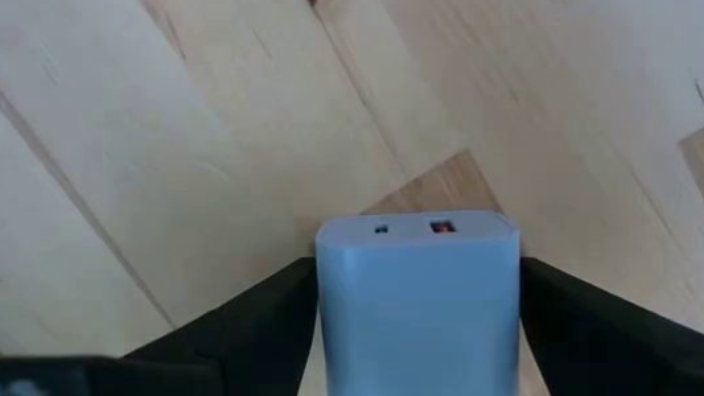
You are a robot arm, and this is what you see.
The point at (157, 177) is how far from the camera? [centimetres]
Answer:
8.7
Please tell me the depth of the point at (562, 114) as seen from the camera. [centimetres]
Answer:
8.1
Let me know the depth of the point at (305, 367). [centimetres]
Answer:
9.7
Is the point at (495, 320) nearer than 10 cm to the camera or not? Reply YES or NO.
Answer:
YES
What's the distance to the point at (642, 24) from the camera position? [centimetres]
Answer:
7.6
